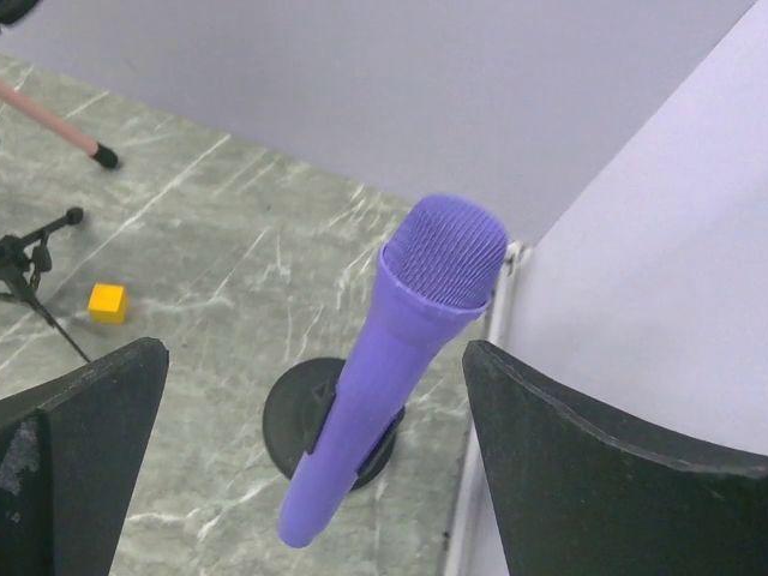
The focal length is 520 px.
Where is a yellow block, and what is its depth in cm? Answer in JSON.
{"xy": [107, 303], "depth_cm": 44.5}
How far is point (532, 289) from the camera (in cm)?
54.2
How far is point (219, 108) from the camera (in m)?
0.574
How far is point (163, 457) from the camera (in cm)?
41.7
